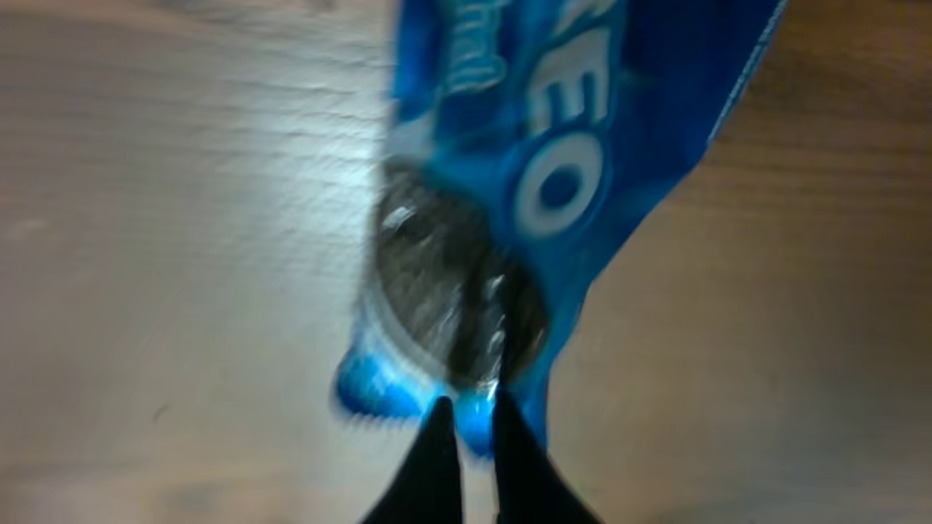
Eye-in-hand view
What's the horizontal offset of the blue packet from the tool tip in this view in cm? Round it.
right by 2 cm

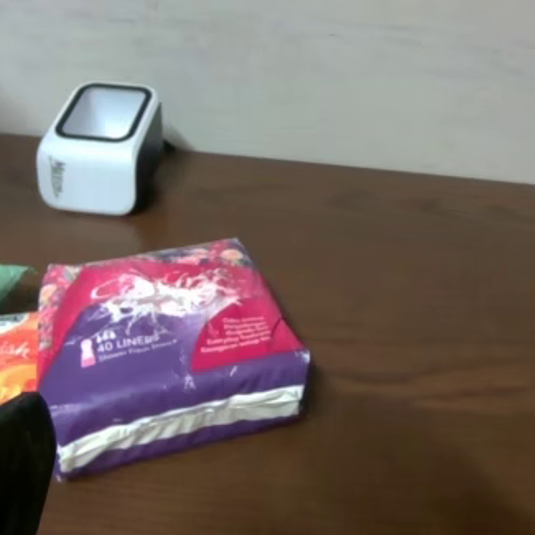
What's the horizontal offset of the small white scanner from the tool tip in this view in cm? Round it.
left by 18 cm

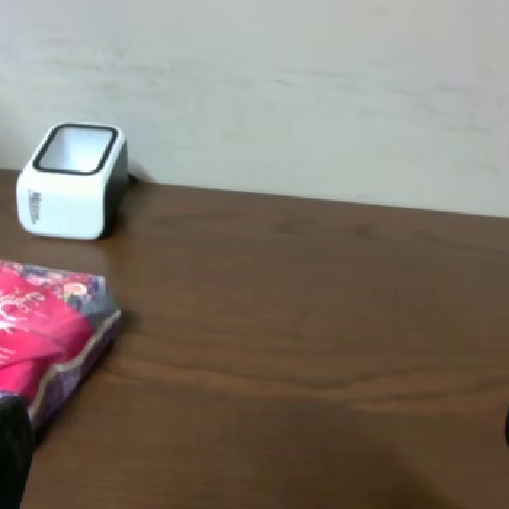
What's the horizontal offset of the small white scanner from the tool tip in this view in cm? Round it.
left by 18 cm

